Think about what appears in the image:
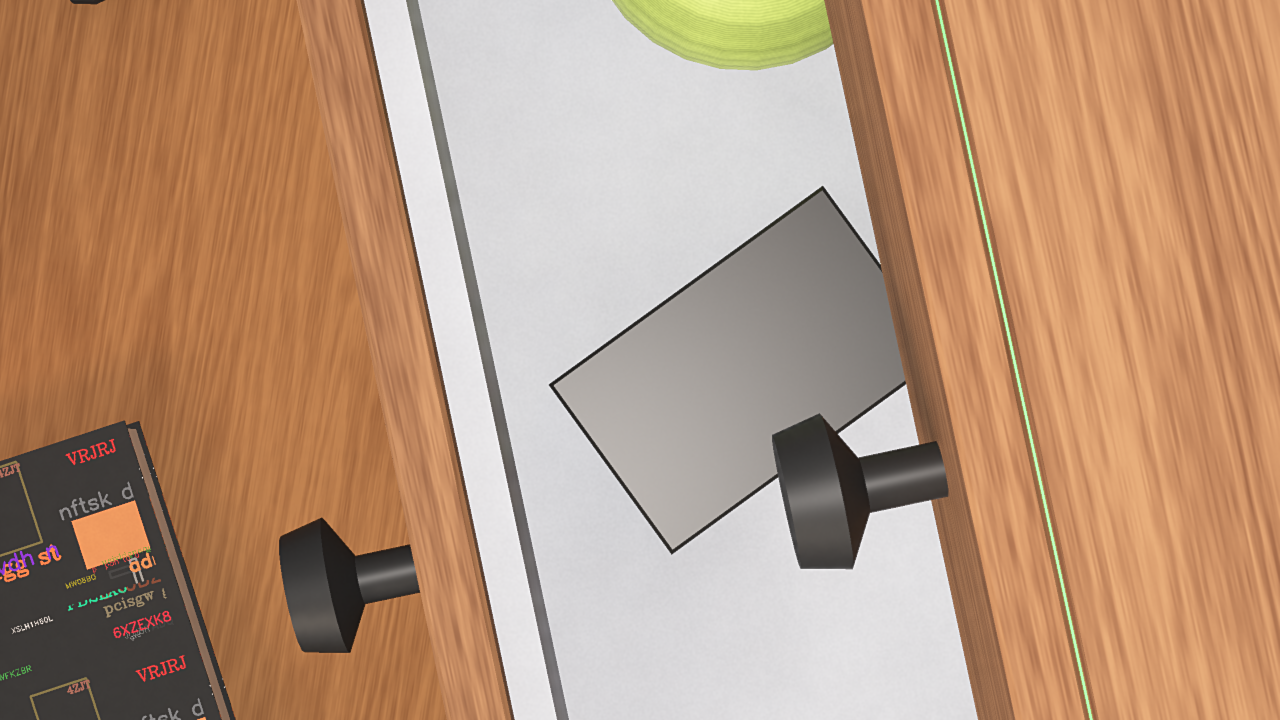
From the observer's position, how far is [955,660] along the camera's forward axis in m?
0.64

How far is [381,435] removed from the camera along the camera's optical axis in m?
0.90

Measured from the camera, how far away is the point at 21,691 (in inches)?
34.22

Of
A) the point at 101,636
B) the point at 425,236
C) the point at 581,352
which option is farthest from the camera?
the point at 101,636

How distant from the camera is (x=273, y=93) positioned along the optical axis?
900 millimetres

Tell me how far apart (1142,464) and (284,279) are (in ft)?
1.49

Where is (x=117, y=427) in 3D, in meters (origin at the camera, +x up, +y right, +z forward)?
(-0.019, -0.150, 0.871)

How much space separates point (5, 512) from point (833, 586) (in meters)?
0.32

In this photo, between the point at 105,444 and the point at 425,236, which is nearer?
the point at 425,236

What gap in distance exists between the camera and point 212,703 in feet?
2.85

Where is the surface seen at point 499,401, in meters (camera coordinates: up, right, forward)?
(-0.009, -0.029, 0.632)

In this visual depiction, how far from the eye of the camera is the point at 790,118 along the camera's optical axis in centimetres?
64.7

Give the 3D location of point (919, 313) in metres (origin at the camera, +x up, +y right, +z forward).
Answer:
(0.008, 0.047, 0.514)

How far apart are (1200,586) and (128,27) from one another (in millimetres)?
498

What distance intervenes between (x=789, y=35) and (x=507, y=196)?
80mm

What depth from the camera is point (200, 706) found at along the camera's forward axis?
2.851ft

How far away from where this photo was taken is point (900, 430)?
0.65 m

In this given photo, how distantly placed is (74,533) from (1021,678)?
43.6cm

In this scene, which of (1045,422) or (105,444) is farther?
(105,444)

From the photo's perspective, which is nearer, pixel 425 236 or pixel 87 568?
pixel 425 236

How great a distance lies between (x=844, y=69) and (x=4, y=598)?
40.2 centimetres

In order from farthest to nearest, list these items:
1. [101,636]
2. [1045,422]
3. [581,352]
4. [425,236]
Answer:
[101,636] > [581,352] > [425,236] > [1045,422]

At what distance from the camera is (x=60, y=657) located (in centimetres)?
86.9
